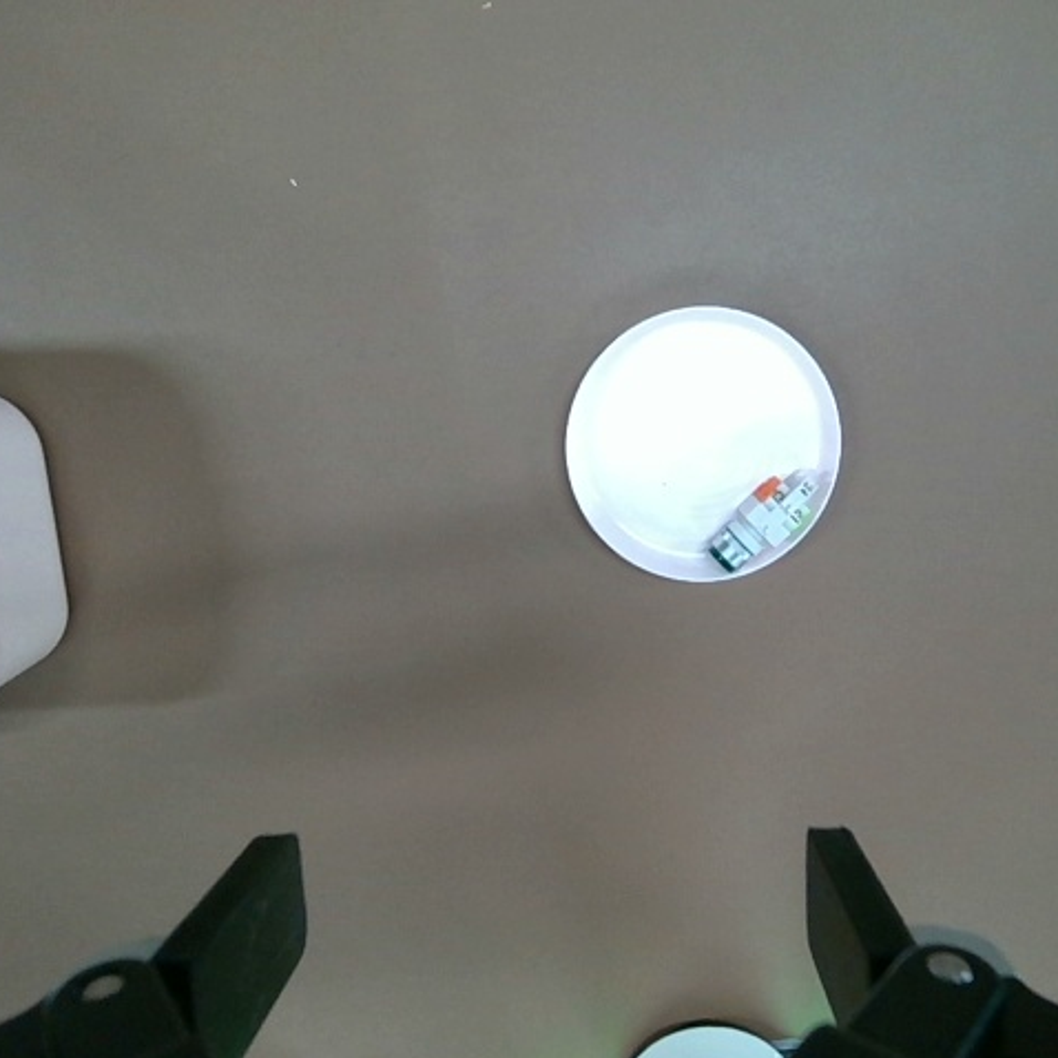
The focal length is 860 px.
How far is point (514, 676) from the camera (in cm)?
62.4
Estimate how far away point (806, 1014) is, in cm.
67.8
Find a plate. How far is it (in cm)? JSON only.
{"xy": [707, 403], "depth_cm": 58.3}
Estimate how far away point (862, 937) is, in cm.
11.4
